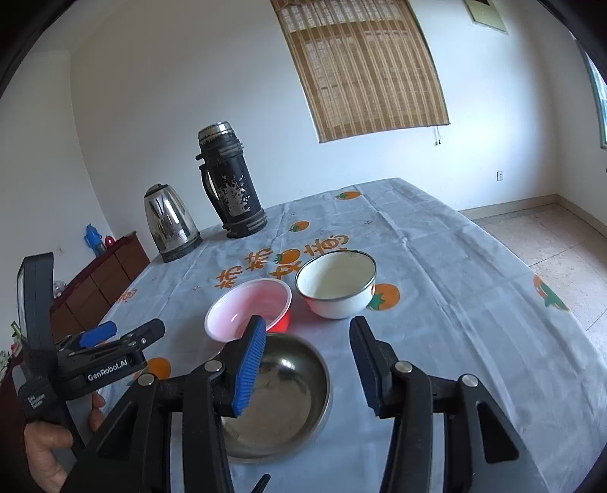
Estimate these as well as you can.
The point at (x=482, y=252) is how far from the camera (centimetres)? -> Roughly 30.2 cm from the viewpoint.
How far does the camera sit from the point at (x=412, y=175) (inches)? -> About 69.5 in.
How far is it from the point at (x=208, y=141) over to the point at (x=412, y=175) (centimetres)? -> It's about 176.9 cm.
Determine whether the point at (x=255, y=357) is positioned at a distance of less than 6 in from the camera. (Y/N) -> Y
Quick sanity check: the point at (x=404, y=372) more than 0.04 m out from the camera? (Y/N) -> Y
